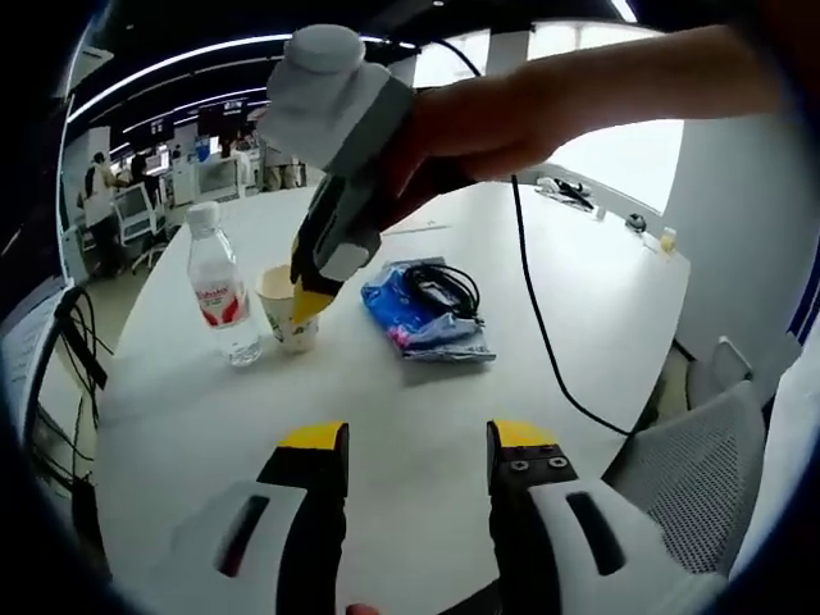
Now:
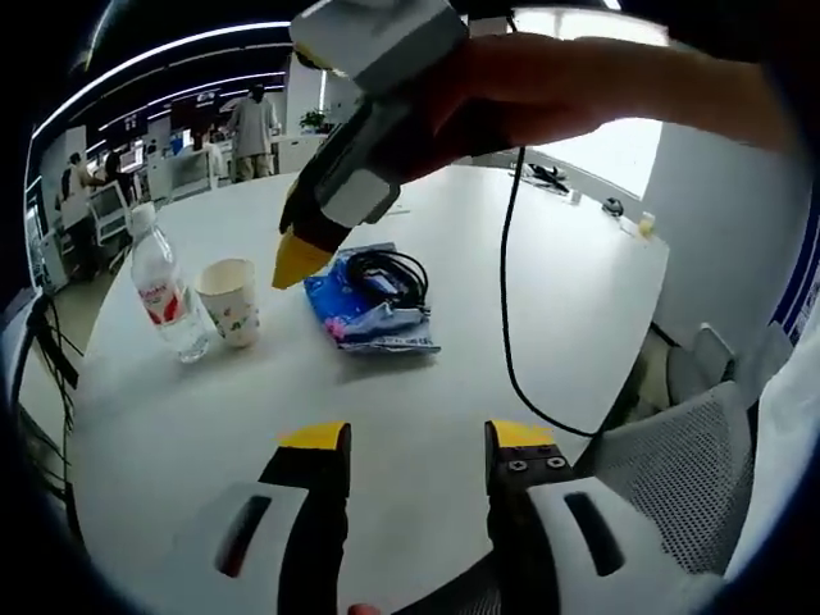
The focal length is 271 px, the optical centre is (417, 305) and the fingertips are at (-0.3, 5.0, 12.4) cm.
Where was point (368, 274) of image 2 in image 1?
[423, 287]
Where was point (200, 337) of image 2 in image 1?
[255, 341]
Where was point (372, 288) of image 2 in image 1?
[430, 300]
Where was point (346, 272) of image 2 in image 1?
[403, 283]
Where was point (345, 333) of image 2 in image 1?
[410, 341]
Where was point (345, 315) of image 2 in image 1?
[407, 324]
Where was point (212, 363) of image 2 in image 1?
[266, 366]
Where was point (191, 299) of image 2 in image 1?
[250, 302]
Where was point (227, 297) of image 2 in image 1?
[288, 302]
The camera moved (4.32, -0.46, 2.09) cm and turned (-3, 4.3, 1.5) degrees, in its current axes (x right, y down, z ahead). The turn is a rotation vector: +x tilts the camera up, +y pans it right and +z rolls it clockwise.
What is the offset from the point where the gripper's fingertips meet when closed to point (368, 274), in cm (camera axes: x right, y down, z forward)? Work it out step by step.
Match in image 1: (423, 287)
Lens distortion: small
With the camera's turn undone = (423, 287) rotated by (3, -4.3, -1.5) degrees = (402, 273)
Parallax in x = 402 − 368 = 34 px
Pixels from centre = 402 − 417 = -15 px
Depth = (focal length × move right − pixels from centre × move ahead) / parallax = (271 × 4.32 − (-15) × 2.09) / 34 = (1170.72 − (-31.35)) / 34 = 1202.07 / 34 = 35.4 cm
Right of the camera ≈ -6.6 cm
Down from the camera ≈ -4.0 cm
Offset = (right, down, depth) − fingertips = (-6.6, -4.0, 35.4) − (-0.3, 5.0, 12.4) = (-6.3, -9.0, 23.0) cm
Between the fingers? no
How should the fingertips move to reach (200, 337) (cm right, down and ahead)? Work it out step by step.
Match in image 1: (255, 341)
Lens distortion: too large to triangulate
Estimated depth ≈ 22.6 cm
Right of the camera ≈ -24.0 cm
Down from the camera ≈ 3.6 cm
Offset = (right, down, depth) − fingertips = (-24.0, 3.6, 22.6) − (-0.3, 5.0, 12.4) = (-23.7, -1.4, 10.2) cm
Between the fingers? no
